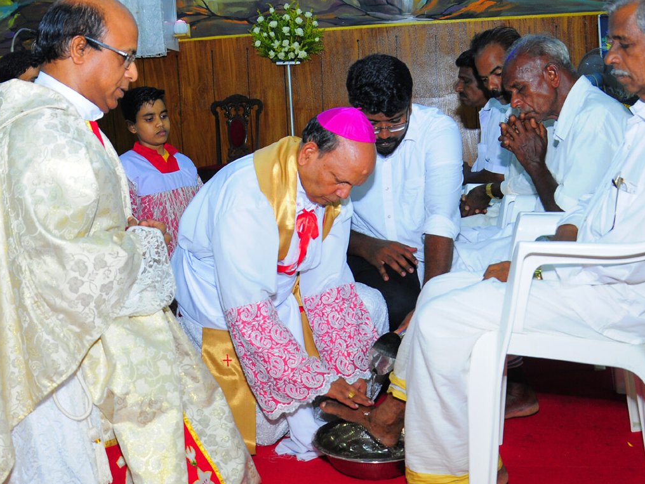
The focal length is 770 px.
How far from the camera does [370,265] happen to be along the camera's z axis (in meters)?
3.92

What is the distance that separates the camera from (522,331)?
2349mm

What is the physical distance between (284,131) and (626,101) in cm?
407

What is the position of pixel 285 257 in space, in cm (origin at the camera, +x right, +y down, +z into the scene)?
(-15, 6, 301)

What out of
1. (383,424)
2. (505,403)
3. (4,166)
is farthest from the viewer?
(505,403)

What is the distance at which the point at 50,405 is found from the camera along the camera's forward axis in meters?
2.26

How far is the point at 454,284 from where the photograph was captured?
282 centimetres

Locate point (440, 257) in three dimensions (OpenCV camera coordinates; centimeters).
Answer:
(57, 8, 374)

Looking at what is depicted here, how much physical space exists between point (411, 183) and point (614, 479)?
177cm

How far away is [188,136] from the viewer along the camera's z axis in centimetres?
852

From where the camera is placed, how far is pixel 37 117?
7.12ft

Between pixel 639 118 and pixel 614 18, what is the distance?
337 mm

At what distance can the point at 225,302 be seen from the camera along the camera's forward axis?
2.83 metres

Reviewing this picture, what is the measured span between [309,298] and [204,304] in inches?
17.7

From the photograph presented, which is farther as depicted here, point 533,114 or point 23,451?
point 533,114

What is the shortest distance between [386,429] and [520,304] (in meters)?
0.77

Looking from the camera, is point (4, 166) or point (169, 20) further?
point (169, 20)

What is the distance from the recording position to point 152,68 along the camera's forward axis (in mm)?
8521

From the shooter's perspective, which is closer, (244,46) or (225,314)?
(225,314)

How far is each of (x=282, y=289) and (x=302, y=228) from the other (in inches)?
11.1

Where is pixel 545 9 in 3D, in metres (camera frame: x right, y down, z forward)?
(2.14, -2.24, 7.50)

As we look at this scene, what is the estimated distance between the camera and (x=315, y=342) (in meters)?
3.28

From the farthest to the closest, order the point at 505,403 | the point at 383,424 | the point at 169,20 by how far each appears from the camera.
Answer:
the point at 169,20
the point at 505,403
the point at 383,424
